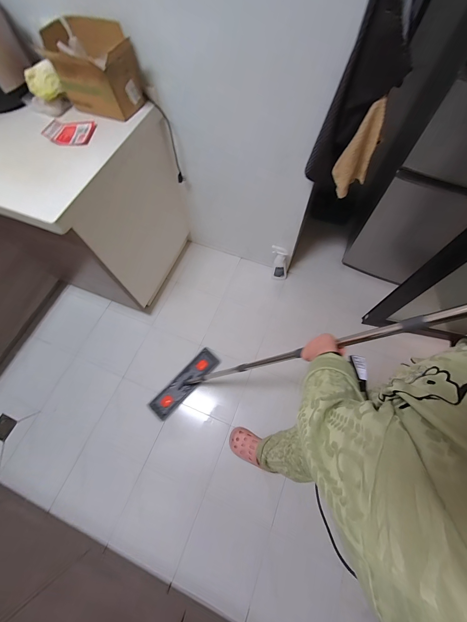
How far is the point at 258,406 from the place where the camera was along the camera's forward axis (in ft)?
4.17

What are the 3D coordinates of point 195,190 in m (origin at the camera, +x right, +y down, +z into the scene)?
(-0.179, -0.573, 1.191)

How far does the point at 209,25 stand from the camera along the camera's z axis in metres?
0.68

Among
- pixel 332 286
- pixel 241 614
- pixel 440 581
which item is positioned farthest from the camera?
pixel 332 286

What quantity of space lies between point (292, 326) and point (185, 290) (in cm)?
67.3

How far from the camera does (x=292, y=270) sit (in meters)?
1.54

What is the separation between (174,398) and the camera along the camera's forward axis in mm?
1282

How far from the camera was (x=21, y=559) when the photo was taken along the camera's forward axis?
81.5 centimetres

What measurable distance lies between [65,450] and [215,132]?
5.069 ft

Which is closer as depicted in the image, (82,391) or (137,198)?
(137,198)

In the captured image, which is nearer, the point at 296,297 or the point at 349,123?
the point at 349,123

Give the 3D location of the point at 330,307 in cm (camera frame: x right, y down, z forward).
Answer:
(57.6, -2.3, 149.3)

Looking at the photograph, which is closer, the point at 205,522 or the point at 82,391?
the point at 205,522

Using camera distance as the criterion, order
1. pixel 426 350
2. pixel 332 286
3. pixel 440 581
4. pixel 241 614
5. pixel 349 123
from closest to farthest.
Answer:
1. pixel 440 581
2. pixel 349 123
3. pixel 241 614
4. pixel 426 350
5. pixel 332 286

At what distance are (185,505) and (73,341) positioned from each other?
1.02m

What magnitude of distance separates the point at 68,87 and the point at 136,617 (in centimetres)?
167.7

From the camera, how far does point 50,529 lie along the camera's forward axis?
1008 millimetres

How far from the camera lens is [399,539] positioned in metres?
0.14

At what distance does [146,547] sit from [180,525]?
160 mm

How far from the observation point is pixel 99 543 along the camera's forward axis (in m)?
1.05

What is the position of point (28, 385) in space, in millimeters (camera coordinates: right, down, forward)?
(-1096, 398, 1345)

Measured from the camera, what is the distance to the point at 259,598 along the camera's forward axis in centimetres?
97.7

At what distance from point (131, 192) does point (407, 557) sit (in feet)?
4.34
